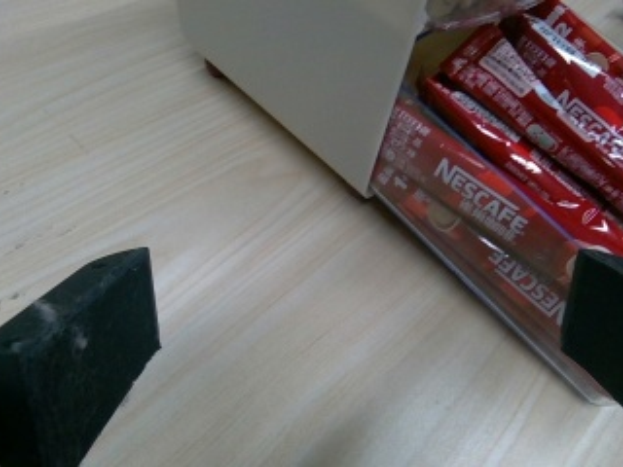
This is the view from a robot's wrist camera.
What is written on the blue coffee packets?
The packets are red, not blue, and they say Nescafe.
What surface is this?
A light wood-grain surface
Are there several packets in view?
Yes, several packets are piled together on the right.
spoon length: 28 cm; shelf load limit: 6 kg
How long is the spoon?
28 cm
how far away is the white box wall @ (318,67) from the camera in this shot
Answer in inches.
7.0 in
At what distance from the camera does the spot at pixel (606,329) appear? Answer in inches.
3.0 in
